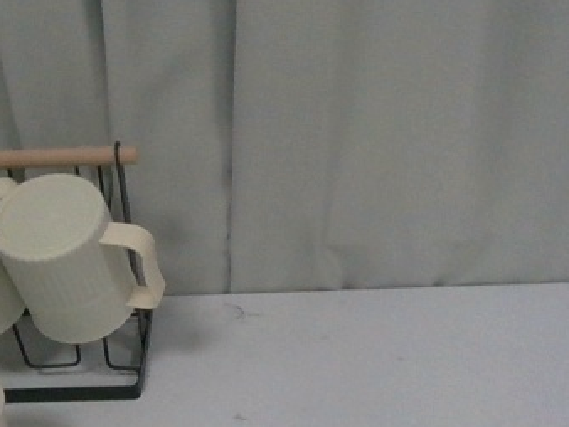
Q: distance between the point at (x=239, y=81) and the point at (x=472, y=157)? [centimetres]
20.6 centimetres or so.
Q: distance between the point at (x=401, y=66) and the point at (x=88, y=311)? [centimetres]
29.8 centimetres or so.
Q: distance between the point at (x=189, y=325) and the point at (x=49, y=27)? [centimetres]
26.8 centimetres or so.
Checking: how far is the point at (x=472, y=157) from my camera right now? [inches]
Depth: 22.8 inches.
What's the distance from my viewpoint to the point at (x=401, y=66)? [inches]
About 21.0 inches.
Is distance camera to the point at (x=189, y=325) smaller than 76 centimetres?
Yes
